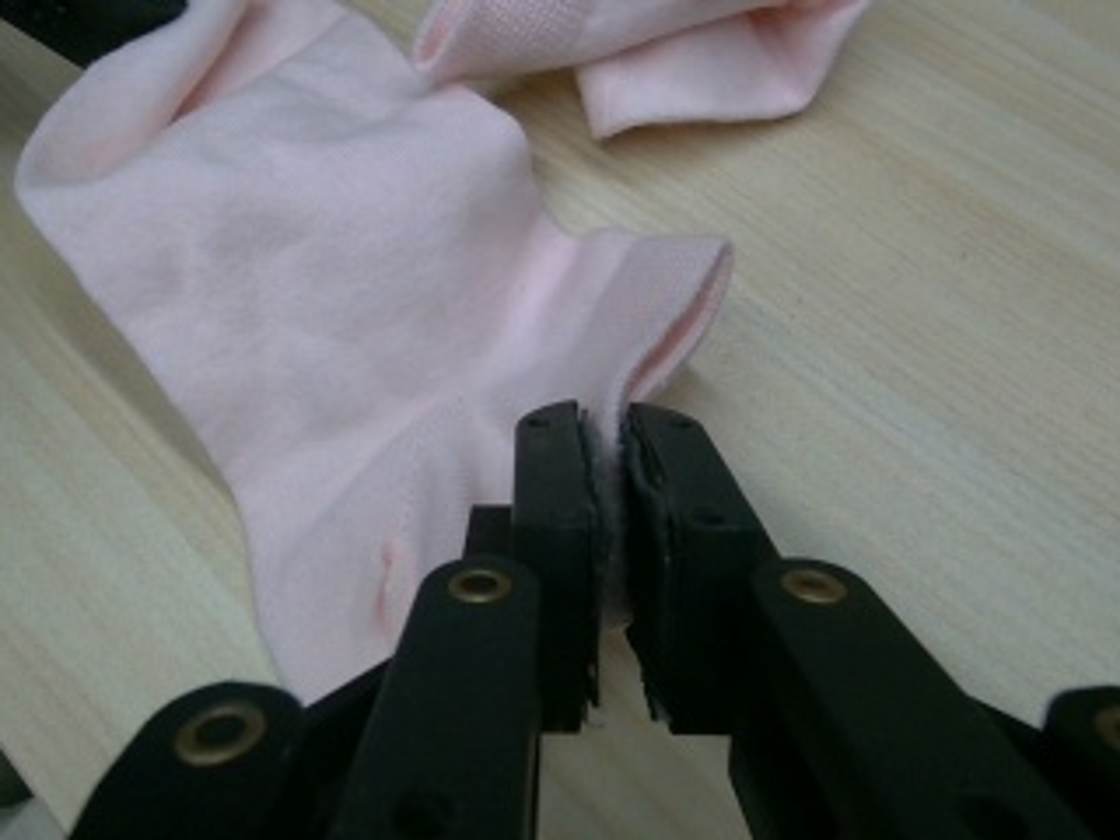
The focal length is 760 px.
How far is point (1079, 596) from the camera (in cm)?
12.0
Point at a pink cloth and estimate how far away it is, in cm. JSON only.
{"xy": [684, 61], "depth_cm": 14.8}
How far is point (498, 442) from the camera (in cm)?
11.1
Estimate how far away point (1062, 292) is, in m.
0.138
